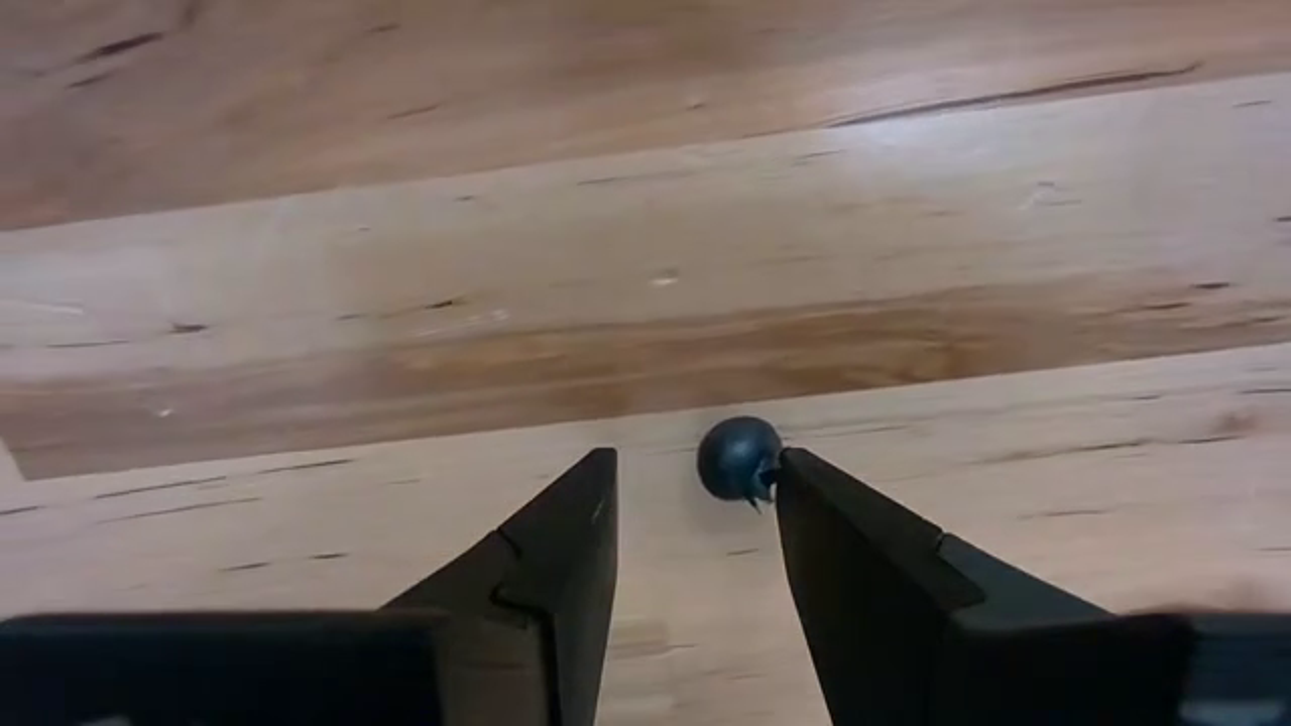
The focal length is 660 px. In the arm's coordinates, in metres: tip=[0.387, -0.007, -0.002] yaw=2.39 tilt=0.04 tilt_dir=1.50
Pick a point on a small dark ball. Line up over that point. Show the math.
Small dark ball: at (737, 458)
Spot straight below the gripper: (706, 462)
Error right in the image: about 0.005 m
Error up in the image: about 0.002 m
Image right, in the arm's axes = (cos(yaw), sin(yaw)) = (cos(2.39), sin(2.39)) = (-0.731, 0.683)
Image up, in the arm's axes = (-sin(yaw), cos(yaw)) = (-0.683, -0.731)
Move = error right * image right + error up * image up = 0.005 * (-0.731, 0.683) + 0.002 * (-0.683, -0.731) = (-0.005, 0.002) m
New position = tip + move = (0.387, -0.007) + (-0.005, 0.002) = (0.382, -0.005) m
Distance to move = sqrt((-0.005)^2 + 0.002^2) = 0.005 m
Already lined up (within 0.02 m)? 0.005 < 0.02, so yes
